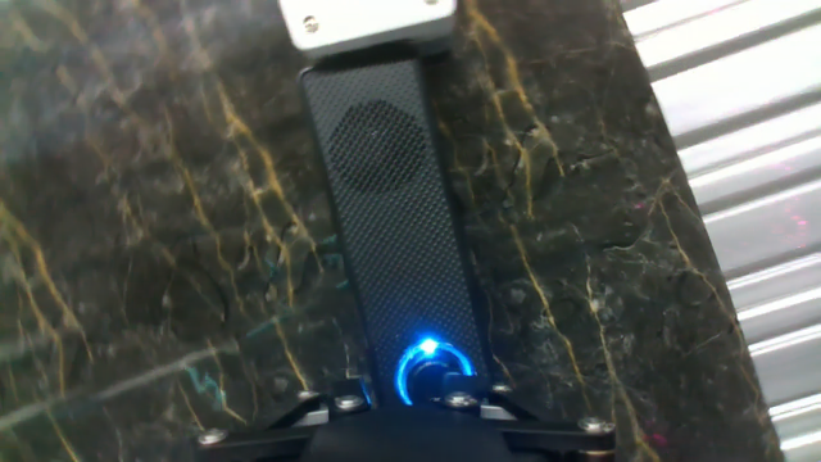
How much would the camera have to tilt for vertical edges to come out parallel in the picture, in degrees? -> 84 deg.
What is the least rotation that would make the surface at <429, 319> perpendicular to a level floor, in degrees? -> 90 deg.
